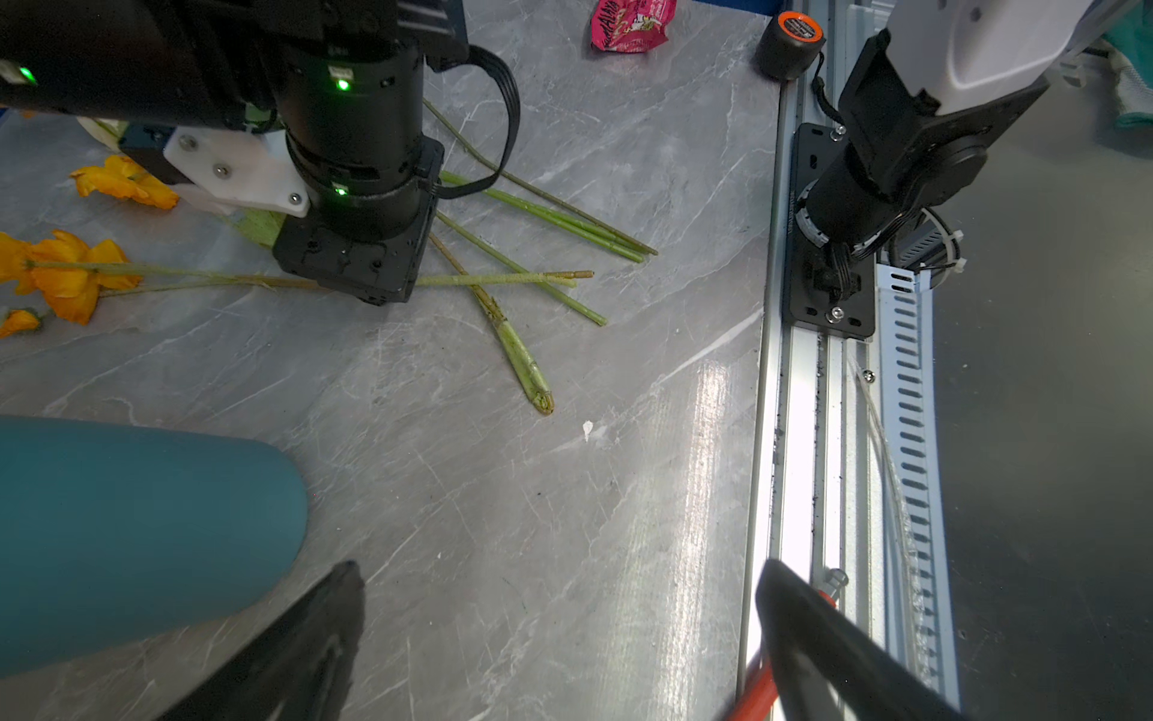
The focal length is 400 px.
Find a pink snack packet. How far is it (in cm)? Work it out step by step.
Location: (630, 23)
Endpoints: (591, 26), (665, 26)
Size in pixels = 665 - 591 = 74 px
Physical size: about 7.5 cm
Distance from the camera = focal length * physical size / size in pixels = 400 * 7.5 / 74 = 40.5 cm
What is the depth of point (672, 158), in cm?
38.0
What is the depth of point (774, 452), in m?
0.300
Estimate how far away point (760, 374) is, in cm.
31.8
